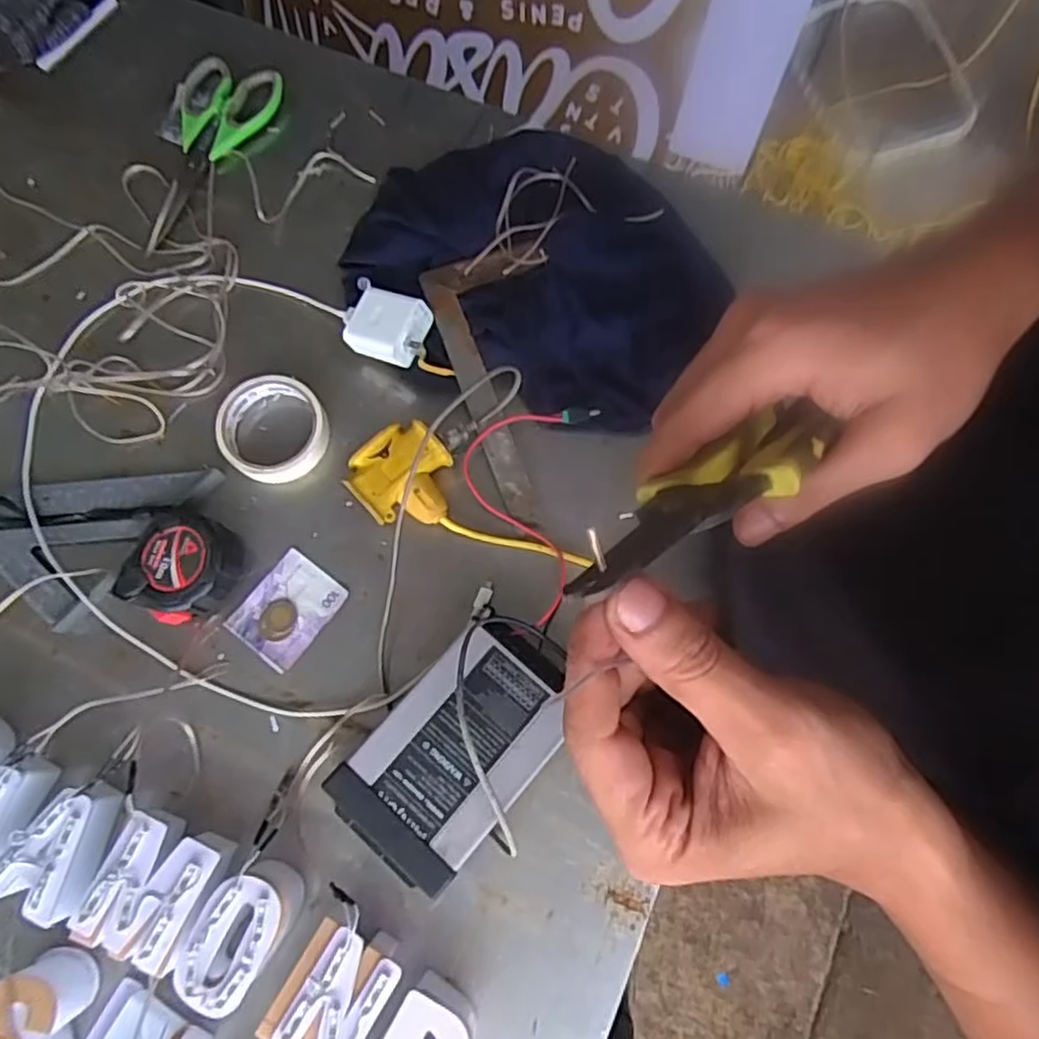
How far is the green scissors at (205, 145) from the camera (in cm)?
67.7
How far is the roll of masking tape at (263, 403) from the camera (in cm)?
59.3
